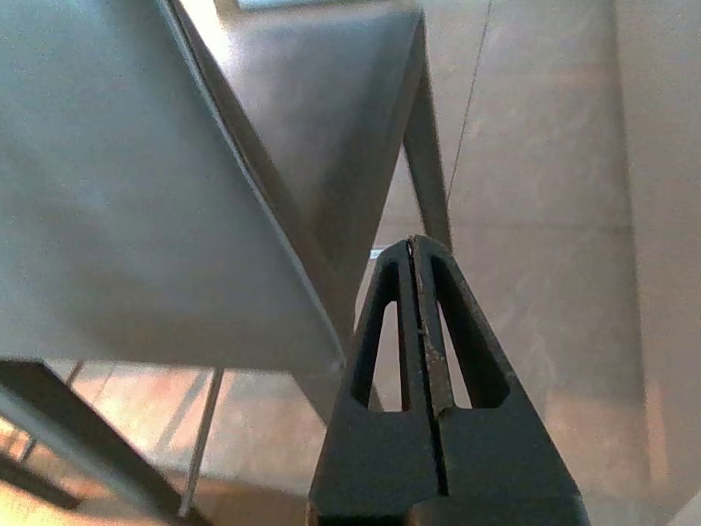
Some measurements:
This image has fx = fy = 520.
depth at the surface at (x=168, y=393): 941mm.
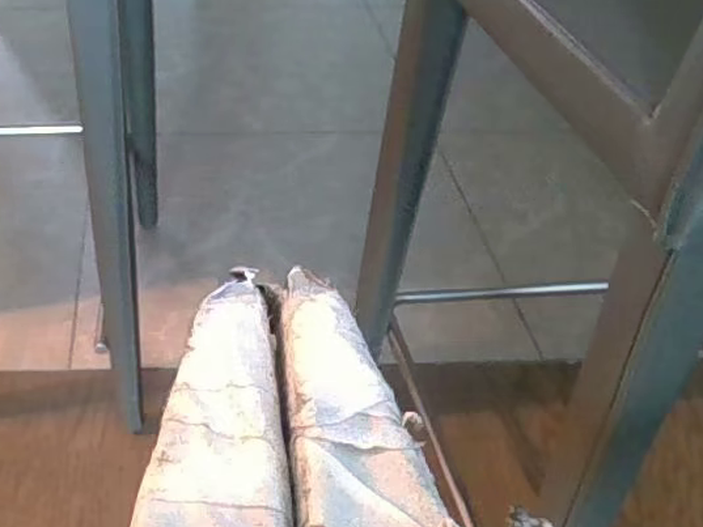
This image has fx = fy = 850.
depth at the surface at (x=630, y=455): 486mm.
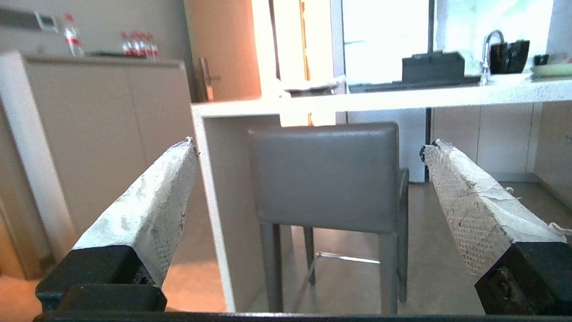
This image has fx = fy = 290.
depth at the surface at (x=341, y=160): 632mm.
